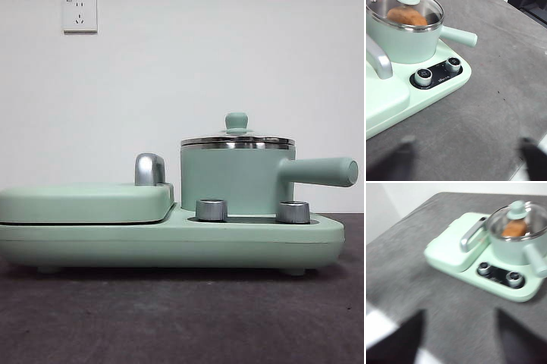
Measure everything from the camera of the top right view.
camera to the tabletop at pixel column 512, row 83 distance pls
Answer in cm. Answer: about 61.0 centimeters
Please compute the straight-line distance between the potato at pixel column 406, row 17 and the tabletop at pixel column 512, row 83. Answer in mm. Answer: about 333 millimeters
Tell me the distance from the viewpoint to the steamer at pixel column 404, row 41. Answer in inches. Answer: about 16.6 inches
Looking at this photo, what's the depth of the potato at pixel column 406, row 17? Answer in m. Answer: about 0.436 meters
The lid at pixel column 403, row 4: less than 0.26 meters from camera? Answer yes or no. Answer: no
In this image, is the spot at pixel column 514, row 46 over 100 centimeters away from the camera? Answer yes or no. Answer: no
